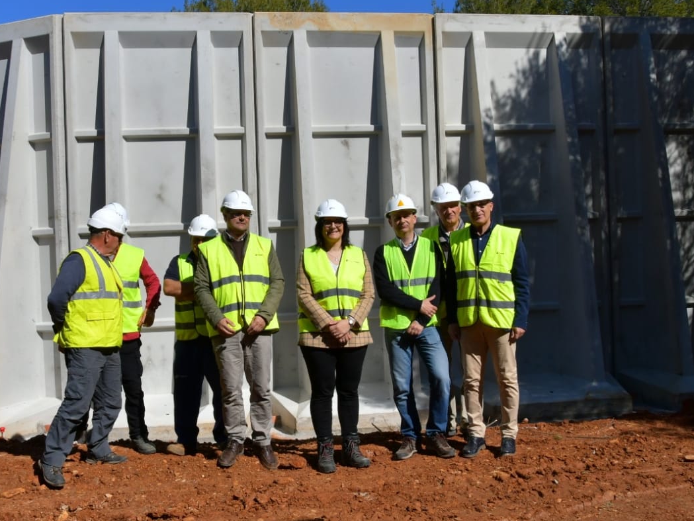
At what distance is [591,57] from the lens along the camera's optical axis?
933cm

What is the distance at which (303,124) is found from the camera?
28.3 ft

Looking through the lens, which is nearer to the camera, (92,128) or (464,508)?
(464,508)

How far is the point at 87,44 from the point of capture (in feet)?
27.9

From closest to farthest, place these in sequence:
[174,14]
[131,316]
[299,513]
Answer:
[299,513], [131,316], [174,14]

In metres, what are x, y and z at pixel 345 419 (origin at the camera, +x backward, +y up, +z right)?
(-6.48, -1.24, -0.01)

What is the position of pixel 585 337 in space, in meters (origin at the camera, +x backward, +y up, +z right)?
(-8.88, -0.81, 2.53)

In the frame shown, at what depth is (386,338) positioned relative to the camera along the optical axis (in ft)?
22.1

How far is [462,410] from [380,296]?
2301 millimetres

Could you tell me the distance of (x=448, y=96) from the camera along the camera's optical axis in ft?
29.6

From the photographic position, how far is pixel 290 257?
8759 millimetres

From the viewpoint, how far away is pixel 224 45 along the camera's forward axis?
28.3 feet

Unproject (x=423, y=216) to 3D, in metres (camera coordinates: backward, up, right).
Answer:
(-8.77, 0.46, 0.81)

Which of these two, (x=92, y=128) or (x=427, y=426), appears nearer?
(x=427, y=426)

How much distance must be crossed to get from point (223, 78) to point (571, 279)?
4306mm

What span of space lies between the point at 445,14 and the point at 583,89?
1.76 m

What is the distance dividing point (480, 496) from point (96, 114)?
5512 millimetres

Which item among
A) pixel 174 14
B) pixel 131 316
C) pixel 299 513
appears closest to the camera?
pixel 299 513

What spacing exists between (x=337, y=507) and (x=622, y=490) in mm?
2003

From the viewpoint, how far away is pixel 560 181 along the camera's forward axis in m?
9.14

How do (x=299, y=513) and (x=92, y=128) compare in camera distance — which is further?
(x=92, y=128)

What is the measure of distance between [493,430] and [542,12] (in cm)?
2844

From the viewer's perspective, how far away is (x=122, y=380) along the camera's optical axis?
6.98 meters
